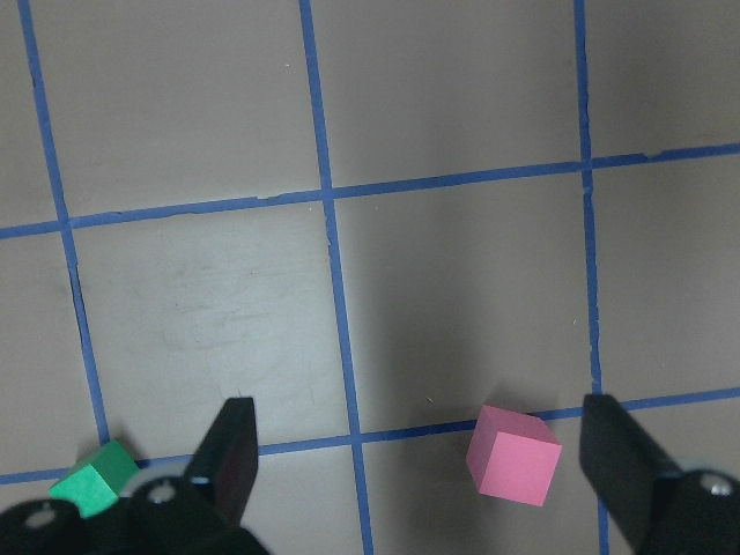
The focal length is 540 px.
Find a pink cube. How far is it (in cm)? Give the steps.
Pixel: (515, 454)
Endpoints: (468, 445), (555, 467)
Span in the image = sqrt((555 - 468)**2 + (467 - 445)**2) = 90 px
Actual span ~ 8.2 cm
Depth = focal length * actual span / span in the image = 540 * 8.2 / 90 = 49.2 cm
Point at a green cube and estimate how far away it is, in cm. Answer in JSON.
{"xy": [100, 475], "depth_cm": 47.4}
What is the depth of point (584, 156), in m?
0.497
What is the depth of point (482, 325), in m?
0.516
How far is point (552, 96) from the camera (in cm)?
48.8
